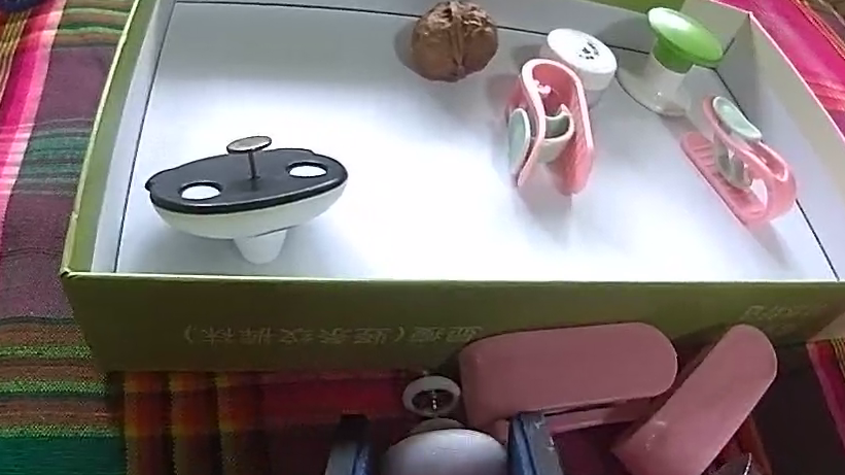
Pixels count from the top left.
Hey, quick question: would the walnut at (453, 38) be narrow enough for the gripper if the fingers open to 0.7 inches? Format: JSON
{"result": false}
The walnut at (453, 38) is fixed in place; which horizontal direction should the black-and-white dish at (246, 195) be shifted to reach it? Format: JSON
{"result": "right"}
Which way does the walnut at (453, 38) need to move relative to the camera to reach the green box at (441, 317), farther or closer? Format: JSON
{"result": "closer"}
